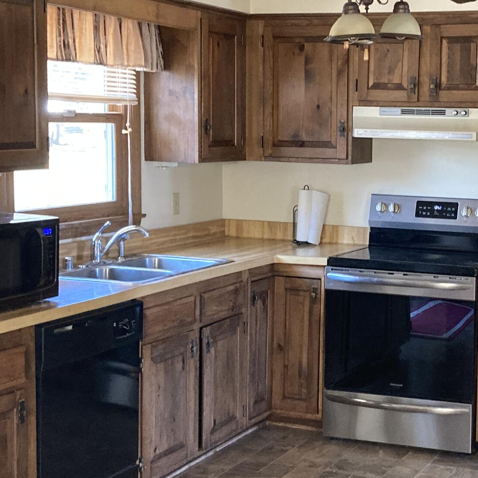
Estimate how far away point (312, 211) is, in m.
5.657
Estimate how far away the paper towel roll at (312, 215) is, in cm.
572.2
